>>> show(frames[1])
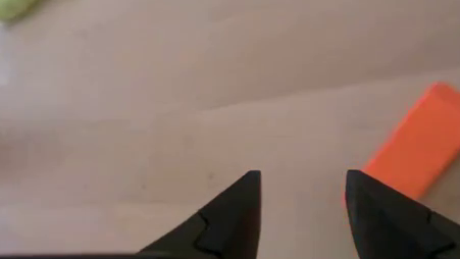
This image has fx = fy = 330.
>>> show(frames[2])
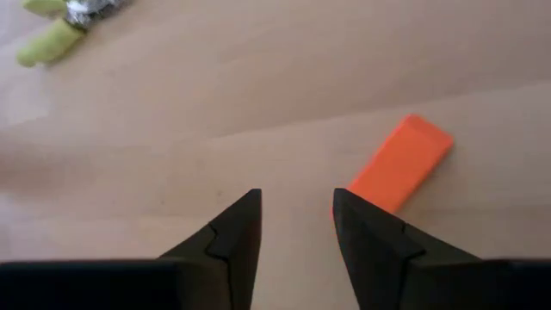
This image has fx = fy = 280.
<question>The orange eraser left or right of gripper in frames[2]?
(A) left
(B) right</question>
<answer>(B) right</answer>
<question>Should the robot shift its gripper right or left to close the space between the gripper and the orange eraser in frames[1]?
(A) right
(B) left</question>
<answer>(A) right</answer>
